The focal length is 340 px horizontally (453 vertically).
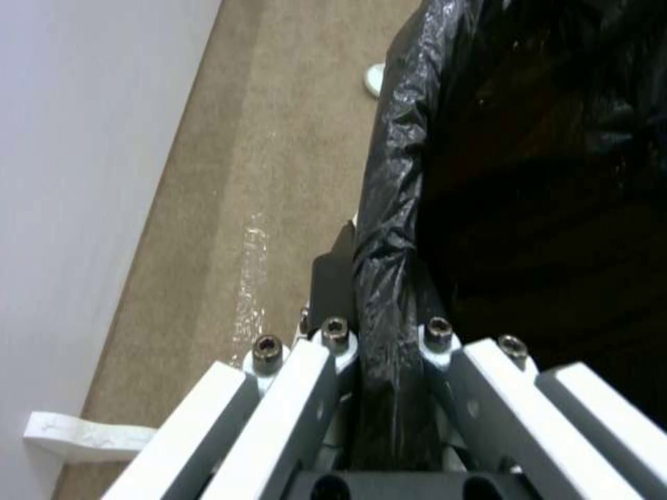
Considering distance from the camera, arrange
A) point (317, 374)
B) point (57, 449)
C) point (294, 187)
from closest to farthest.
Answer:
1. point (317, 374)
2. point (57, 449)
3. point (294, 187)

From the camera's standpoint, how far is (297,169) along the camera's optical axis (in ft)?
2.455

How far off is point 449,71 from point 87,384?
1.940 ft

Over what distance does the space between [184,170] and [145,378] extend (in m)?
0.353

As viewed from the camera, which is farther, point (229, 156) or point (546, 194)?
point (229, 156)

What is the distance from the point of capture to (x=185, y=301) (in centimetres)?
59.8

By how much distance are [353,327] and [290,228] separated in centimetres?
58.3

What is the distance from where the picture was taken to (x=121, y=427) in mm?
457

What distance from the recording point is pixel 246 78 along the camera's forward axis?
903mm

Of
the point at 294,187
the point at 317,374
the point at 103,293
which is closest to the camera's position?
the point at 317,374

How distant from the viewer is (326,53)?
959 mm

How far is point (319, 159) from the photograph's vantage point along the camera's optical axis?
2.502 feet

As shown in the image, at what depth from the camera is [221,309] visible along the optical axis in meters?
0.591

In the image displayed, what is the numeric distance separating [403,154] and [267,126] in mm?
751

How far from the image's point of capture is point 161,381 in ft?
1.748

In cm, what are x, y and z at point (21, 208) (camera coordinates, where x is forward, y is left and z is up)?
(40.0, 37.4, 3.8)

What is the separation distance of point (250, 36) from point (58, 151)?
0.673m

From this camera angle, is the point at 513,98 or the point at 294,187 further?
the point at 294,187

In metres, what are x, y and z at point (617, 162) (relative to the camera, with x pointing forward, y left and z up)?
(0.183, -0.153, 0.036)

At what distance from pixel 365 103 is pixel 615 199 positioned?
2.356 feet

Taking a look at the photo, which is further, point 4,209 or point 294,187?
point 294,187

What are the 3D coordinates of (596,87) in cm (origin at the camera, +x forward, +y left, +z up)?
(17.5, -13.6, 6.3)

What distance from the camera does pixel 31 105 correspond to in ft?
1.361
